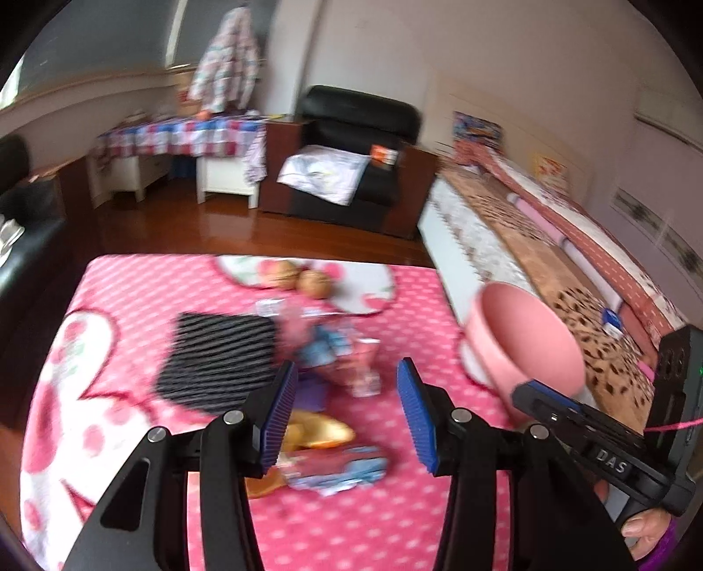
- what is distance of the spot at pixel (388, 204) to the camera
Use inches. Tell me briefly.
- The camera is separated from the spot at pixel (388, 204) by 55.5 inches.
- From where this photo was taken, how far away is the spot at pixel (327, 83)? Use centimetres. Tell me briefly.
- From the viewpoint of this photo, the spot at pixel (327, 83) is 151.3 centimetres away.
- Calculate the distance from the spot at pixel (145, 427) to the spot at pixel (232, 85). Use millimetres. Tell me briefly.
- The distance from the spot at pixel (145, 427) to the spot at pixel (232, 85) is 1875 millimetres.
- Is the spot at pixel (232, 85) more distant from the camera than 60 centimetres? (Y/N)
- Y
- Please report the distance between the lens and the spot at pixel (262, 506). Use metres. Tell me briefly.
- From where the picture was taken, the spot at pixel (262, 506) is about 0.149 metres away.
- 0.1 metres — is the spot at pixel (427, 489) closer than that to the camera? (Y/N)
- N
